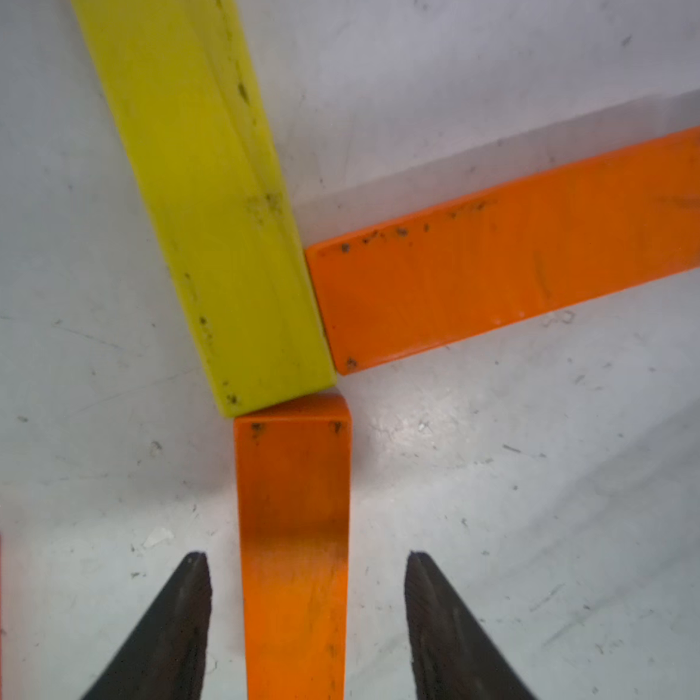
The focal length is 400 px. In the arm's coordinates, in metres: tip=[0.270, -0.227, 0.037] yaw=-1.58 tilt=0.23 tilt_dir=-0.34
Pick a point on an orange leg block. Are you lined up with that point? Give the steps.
Orange leg block: pixel (293, 480)
Where the gripper would land: (297, 545)
Gap right in the picture ≈ -0.001 m
Gap up in the picture ≈ 0.017 m
Picture right, in the arm's axes = (cos(yaw), sin(yaw)) = (cos(-1.58), sin(-1.58)) = (-0.009, -1.000)
Picture up, in the arm's axes = (-sin(yaw), cos(yaw)) = (1.000, -0.009)
Move = gap right × picture right + gap up × picture up = -0.001 × (-0.009, -1.000) + 0.017 × (1.000, -0.009) = (0.017, 0.001) m
Goal = tip + move = (0.270, -0.227) + (0.017, 0.001) = (0.287, -0.226) m
Length of the move = √(0.017² + 0.001²) = 0.017 m
Lined up (within 0.02 m)? 0.017 < 0.02, so yes
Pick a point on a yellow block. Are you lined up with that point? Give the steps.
Yellow block: pixel (221, 200)
Where the gripper would land: (297, 545)
Gap right in the picture ≈ -0.015 m
Gap up in the picture ≈ 0.078 m
Picture right, in the arm's axes = (cos(yaw), sin(yaw)) = (cos(-1.58), sin(-1.58)) = (-0.009, -1.000)
Picture up, in the arm's axes = (-sin(yaw), cos(yaw)) = (1.000, -0.009)
Move = gap right × picture right + gap up × picture up = -0.015 × (-0.009, -1.000) + 0.078 × (1.000, -0.009) = (0.078, 0.014) m
Goal = tip + move = (0.270, -0.227) + (0.078, 0.014) = (0.348, -0.213) m
Length of the move = √(0.078² + 0.014²) = 0.079 m
Lined up (within 0.02 m)? 0.079 ≥ 0.02, so no
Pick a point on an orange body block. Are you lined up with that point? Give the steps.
Orange body block: pixel (514, 244)
Where the gripper would land: (297, 545)
Gap right in the picture ≈ 0.046 m
Gap up in the picture ≈ 0.069 m
Picture right, in the arm's axes = (cos(yaw), sin(yaw)) = (cos(-1.58), sin(-1.58)) = (-0.009, -1.000)
Picture up, in the arm's axes = (-sin(yaw), cos(yaw)) = (1.000, -0.009)
Move = gap right × picture right + gap up × picture up = 0.046 × (-0.009, -1.000) + 0.069 × (1.000, -0.009) = (0.069, -0.047) m
Goal = tip + move = (0.270, -0.227) + (0.069, -0.047) = (0.339, -0.274) m
Length of the move = √(0.069² + (-0.047)²) = 0.083 m
Lined up (within 0.02 m)? 0.083 ≥ 0.02, so no
